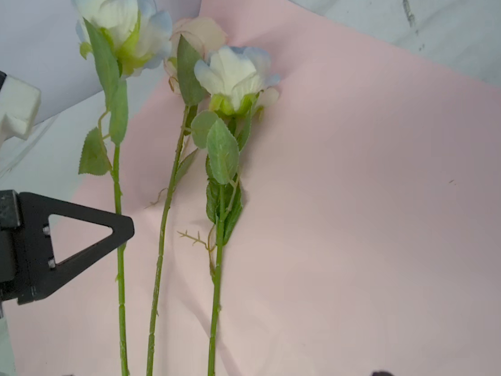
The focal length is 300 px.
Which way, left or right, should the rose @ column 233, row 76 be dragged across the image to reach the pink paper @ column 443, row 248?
Right.
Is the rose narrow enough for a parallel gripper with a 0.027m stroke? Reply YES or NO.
NO.
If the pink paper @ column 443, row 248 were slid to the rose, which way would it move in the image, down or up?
Up.
